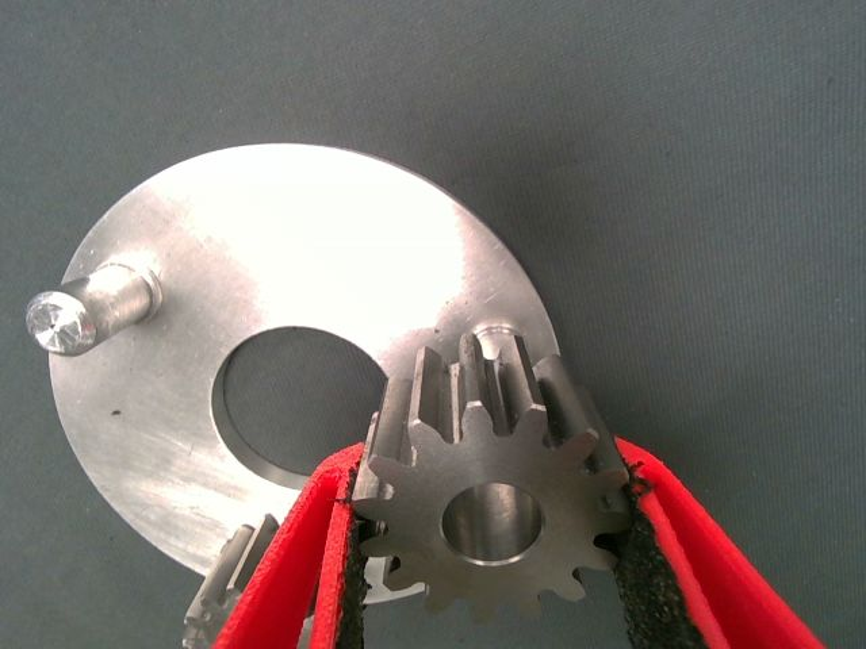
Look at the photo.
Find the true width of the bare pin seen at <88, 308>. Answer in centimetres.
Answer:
1.4
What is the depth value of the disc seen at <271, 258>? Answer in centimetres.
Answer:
11.8
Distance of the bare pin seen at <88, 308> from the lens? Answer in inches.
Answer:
4.0
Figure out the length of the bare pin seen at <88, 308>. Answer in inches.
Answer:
1.1
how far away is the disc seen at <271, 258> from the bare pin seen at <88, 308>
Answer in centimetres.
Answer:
3.7
